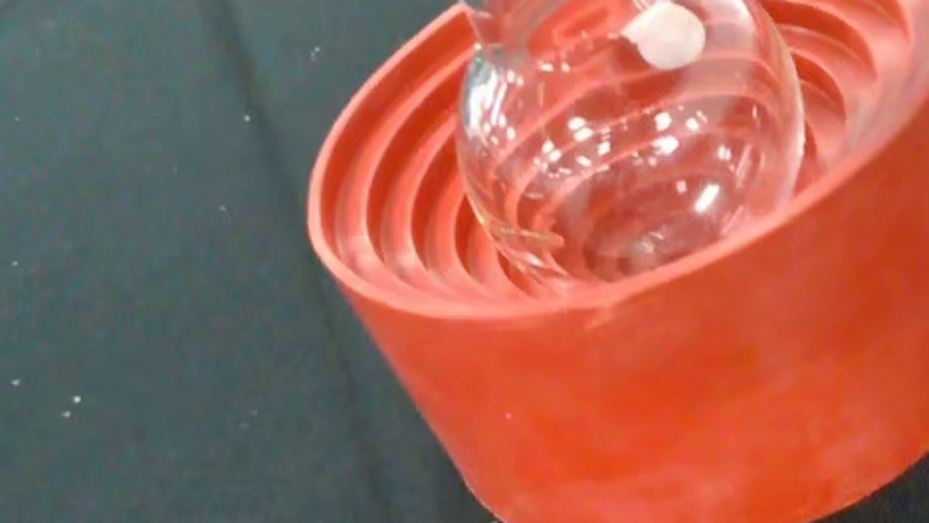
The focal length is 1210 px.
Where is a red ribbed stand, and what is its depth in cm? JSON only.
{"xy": [704, 403], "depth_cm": 15.0}
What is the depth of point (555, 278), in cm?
17.1
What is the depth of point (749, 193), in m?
0.163
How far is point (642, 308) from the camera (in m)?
0.138
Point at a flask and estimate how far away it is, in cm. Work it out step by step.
Pixel: (628, 129)
Endpoints: (455, 131), (804, 115)
Span in pixels = sqrt((804 - 455)^2 + (131 - 115)^2) = 349 px
Physical span ≈ 4.8 cm
Depth = focal length * physical span / span in pixels = 1210 * 4.8 / 349 = 16.6 cm
